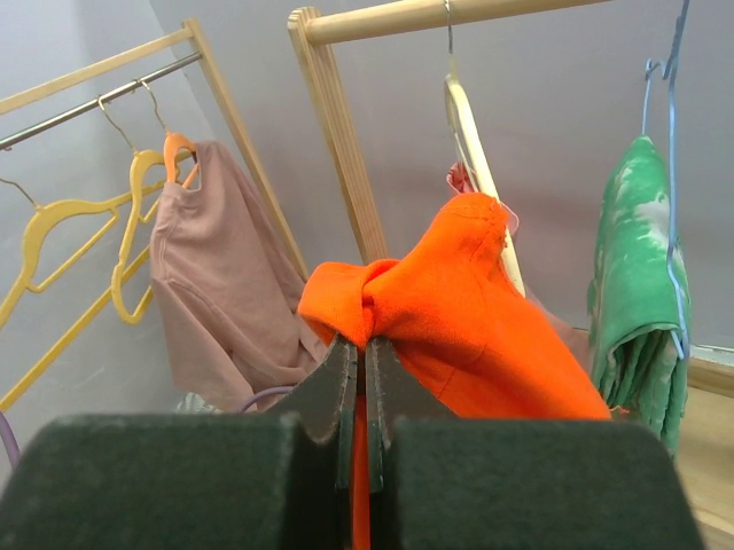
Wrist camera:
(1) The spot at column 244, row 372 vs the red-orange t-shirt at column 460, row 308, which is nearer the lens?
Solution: The red-orange t-shirt at column 460, row 308, by the look of it.
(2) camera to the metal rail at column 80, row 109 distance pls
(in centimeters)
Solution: Approximately 56 cm.
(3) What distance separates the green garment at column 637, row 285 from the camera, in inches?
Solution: Roughly 15 in.
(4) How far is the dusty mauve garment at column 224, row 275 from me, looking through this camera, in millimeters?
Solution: 693 mm.
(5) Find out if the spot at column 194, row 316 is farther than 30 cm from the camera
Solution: yes
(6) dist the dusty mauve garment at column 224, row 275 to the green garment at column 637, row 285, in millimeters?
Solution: About 548 mm.
